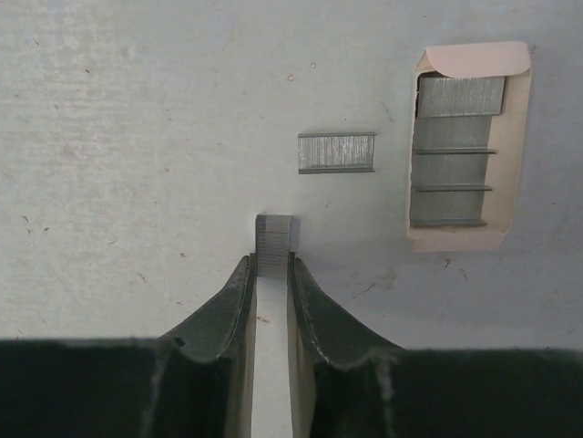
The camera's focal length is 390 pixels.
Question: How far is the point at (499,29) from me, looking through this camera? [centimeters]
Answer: 12 centimeters

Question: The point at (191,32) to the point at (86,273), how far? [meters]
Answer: 0.10 meters

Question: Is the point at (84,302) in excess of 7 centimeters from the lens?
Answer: yep

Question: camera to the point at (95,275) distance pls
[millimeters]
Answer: 155 millimeters

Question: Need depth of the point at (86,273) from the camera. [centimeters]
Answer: 15 centimeters

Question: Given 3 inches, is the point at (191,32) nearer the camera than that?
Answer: nope

